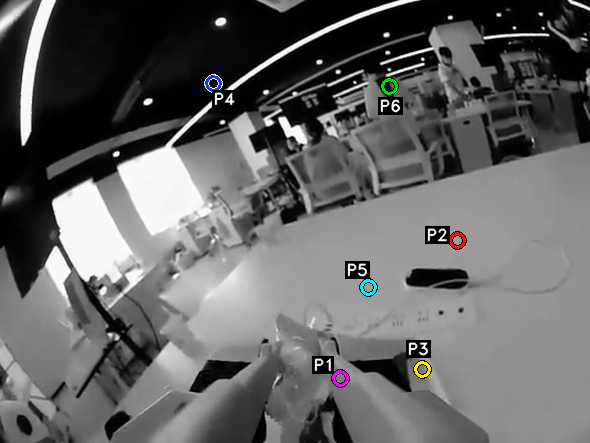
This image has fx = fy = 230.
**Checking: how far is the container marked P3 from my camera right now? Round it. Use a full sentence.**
The depth of the container marked P3 is 21 cm.

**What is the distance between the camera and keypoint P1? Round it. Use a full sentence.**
From the viewpoint of this photo, keypoint P1 is 7 cm away.

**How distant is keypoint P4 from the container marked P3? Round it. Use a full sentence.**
The distance from the container marked P3 to keypoint P4 is 490 cm.

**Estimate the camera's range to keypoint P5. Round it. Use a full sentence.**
Relative to the camera, keypoint P5 sits at a depth of 44 cm.

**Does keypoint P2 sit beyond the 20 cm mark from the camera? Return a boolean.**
true

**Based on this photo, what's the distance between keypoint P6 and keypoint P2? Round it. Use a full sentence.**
The 3D distance between keypoint P6 and keypoint P2 comes to 185 cm.

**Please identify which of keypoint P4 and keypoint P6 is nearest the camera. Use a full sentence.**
Of keypoint P4 and keypoint P6, the one in front from the camera's view is keypoint P6.

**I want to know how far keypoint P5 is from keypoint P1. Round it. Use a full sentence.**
From keypoint P5 to keypoint P1 it is 40 cm.

